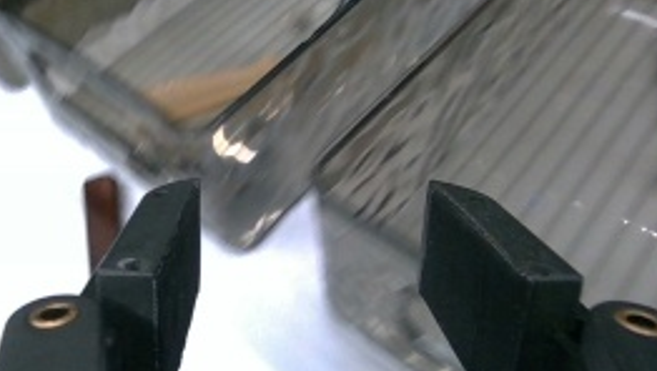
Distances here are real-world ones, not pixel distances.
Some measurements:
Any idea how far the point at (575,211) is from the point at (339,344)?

10.6 centimeters

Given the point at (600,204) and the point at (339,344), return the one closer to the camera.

the point at (339,344)

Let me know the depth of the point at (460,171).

23.9 centimeters

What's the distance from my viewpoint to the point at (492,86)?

24.6 centimeters

